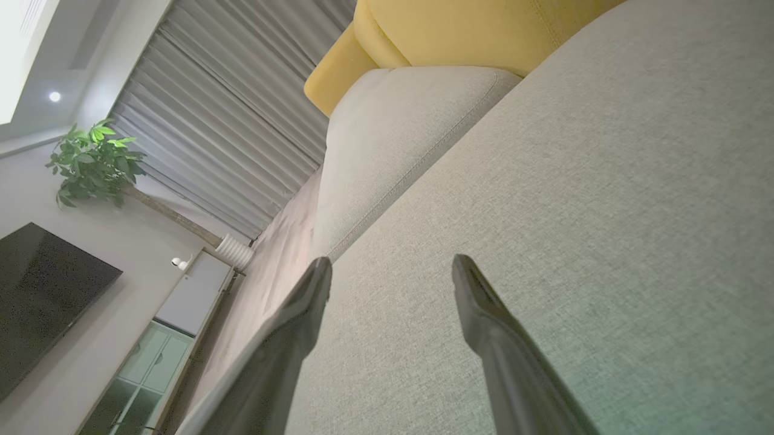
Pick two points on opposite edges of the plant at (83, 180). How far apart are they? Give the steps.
Real span ~ 71.7 cm
Opposite edges: (64, 205), (117, 139)
Apparent span = sqrt((117 - 64)**2 + (205 - 139)**2) = 85 px
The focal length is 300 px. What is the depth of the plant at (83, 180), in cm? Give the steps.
Depth = focal length * real span / apparent span = 300 * 71.7 / 85 = 253.1 cm
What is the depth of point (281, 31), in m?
2.974
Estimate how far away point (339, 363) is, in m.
0.256
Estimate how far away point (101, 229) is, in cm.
249.4
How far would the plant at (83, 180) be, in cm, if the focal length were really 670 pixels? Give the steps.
Depth = focal length * real span / apparent span = 670 * 71.7 / 85 = 565.2 cm
